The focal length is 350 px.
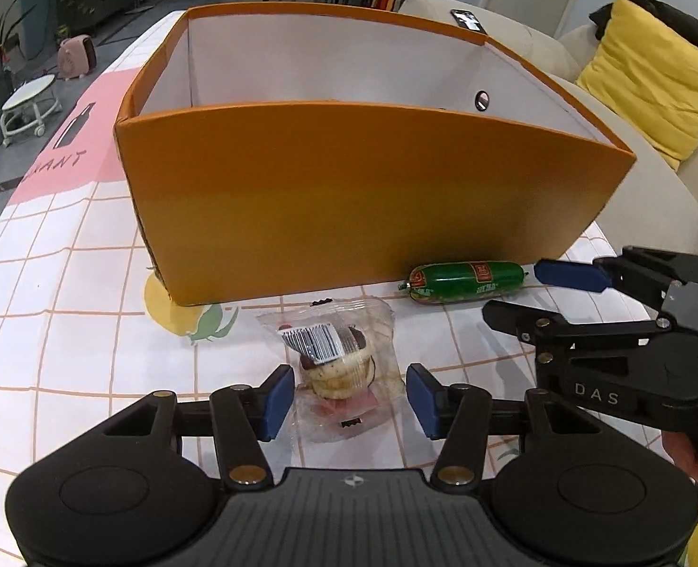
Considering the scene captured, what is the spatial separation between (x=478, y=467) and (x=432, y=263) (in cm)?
15.3

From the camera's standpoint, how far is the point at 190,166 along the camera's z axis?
0.373ft

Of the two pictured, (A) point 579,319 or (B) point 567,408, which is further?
(A) point 579,319

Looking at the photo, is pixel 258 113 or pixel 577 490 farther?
pixel 258 113

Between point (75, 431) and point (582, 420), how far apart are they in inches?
8.25

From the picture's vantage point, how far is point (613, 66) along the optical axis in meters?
0.647

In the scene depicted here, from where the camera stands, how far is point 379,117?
118mm

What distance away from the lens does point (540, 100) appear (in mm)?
246

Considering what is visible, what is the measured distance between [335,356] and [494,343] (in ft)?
0.369

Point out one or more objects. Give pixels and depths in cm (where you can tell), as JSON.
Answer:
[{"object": "checked worktop", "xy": [58, 341], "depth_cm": 15.0}, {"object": "orange box", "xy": [376, 199], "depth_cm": 15.3}, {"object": "clear-wrapped pastry", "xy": [337, 364]}]

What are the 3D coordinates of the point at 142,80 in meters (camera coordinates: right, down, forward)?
(-0.090, -0.089, 0.117)

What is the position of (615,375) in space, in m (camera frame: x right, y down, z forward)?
(0.103, 0.035, 0.105)

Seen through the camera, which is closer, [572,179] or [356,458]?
[356,458]

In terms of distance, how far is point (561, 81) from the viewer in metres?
0.715

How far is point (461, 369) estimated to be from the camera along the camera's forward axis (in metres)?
0.189

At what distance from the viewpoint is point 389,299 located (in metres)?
0.208

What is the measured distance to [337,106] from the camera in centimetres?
11.1

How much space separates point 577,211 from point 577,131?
0.248 ft
